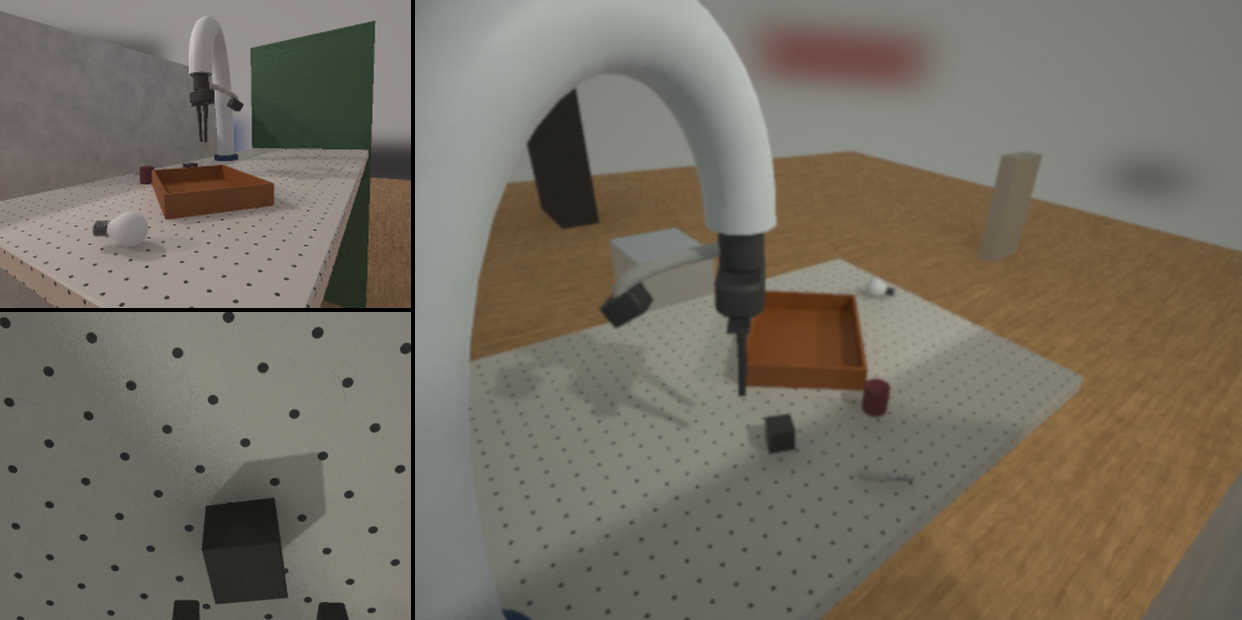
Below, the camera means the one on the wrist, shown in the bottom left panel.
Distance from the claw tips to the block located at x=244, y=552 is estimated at 61 mm.
